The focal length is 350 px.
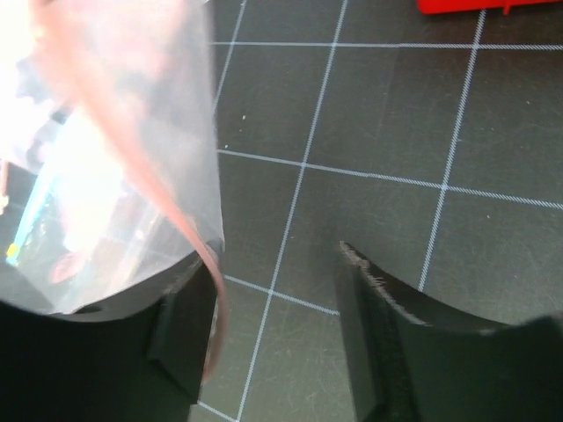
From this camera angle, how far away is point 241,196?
0.303 m

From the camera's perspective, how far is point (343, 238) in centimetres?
26.4

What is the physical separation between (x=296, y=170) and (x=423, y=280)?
0.129 metres

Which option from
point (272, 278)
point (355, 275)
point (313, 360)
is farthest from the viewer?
point (272, 278)

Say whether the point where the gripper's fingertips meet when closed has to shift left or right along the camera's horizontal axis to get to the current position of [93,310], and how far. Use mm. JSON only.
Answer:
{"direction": "left", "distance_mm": 37}

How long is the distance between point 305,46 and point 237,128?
3.72 inches

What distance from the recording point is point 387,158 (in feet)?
0.857

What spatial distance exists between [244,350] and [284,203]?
0.409ft

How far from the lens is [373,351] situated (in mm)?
89

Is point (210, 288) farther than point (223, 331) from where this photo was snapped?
No

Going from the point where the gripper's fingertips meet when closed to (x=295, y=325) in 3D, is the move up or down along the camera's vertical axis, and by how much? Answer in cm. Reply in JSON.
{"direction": "down", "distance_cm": 7.2}

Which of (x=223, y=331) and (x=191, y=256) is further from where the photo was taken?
(x=223, y=331)

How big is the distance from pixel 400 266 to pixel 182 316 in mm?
189

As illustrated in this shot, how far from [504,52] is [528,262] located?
148mm

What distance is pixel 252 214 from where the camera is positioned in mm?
297

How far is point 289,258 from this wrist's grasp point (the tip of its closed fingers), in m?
0.130

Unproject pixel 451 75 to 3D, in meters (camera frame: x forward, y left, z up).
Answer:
(0.253, -0.125, 0.100)

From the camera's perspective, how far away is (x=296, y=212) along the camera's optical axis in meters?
0.282

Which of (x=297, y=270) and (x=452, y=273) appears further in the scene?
(x=297, y=270)

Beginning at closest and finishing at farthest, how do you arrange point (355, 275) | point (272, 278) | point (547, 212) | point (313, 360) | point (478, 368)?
1. point (478, 368)
2. point (355, 275)
3. point (547, 212)
4. point (313, 360)
5. point (272, 278)

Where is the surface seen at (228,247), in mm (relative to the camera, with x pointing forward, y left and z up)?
(300, 47, -32)

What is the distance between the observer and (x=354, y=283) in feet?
0.366

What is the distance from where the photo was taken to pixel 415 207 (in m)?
0.248

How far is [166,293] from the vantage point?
0.087m

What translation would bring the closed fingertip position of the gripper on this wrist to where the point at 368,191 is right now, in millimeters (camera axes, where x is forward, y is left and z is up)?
(113, -68, 33)

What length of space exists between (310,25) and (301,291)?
9.05 inches

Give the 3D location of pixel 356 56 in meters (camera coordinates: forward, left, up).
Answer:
(0.283, -0.061, 0.127)
